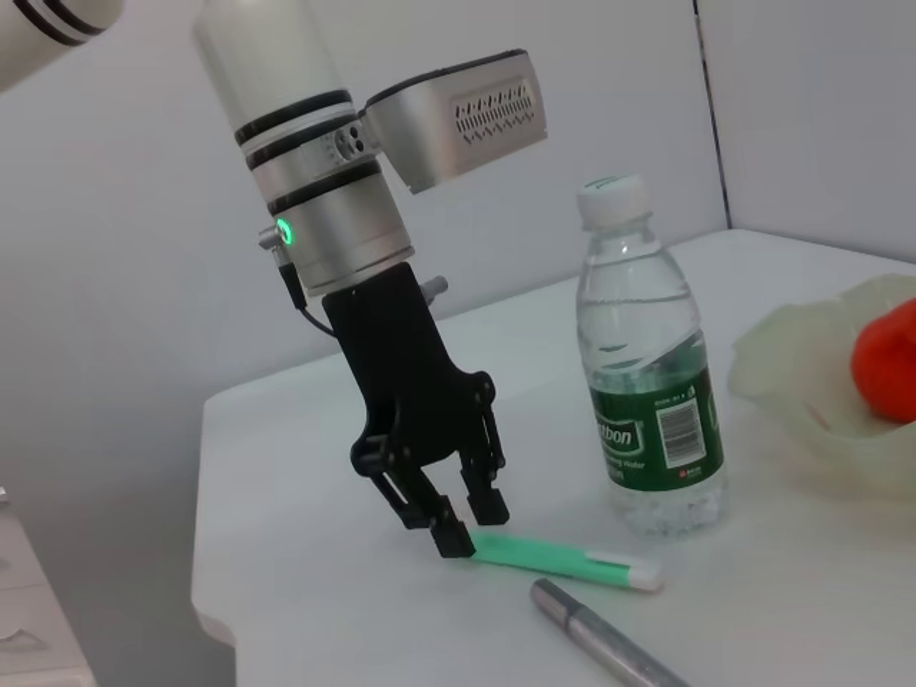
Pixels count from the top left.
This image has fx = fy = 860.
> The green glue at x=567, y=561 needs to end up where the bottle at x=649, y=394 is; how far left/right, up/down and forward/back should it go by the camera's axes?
right 3.6 cm / up 8.3 cm / back 1.8 cm
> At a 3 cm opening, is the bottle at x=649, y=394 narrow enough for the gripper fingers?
no
